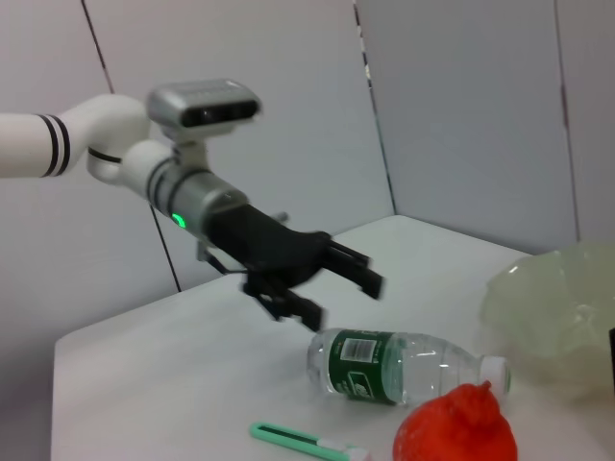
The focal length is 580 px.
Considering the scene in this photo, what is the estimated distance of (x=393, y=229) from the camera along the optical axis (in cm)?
99.0

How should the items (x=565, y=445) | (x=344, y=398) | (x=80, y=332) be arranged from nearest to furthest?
(x=565, y=445) → (x=344, y=398) → (x=80, y=332)

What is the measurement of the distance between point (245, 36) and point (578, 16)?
498mm

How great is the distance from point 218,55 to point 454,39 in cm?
35.6

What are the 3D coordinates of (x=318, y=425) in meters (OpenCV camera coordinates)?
(0.004, 0.172, 0.517)

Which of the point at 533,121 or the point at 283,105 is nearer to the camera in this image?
the point at 533,121

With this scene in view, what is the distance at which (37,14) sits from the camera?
800mm

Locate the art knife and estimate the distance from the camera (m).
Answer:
[307, 442], 0.487 m

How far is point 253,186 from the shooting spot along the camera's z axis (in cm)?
96.2

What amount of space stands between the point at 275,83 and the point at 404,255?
0.35 metres

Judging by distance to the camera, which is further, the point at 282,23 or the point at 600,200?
the point at 282,23

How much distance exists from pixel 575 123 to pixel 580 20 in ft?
0.35

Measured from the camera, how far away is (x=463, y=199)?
34.23 inches

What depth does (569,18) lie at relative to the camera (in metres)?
0.60

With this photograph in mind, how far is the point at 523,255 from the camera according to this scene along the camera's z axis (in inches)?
30.19

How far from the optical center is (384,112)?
0.99m

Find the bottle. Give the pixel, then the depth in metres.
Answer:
(399, 368), 0.494 metres

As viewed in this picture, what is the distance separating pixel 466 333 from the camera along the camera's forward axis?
611 mm

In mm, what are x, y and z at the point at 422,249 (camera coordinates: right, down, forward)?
(163, 26, 872)
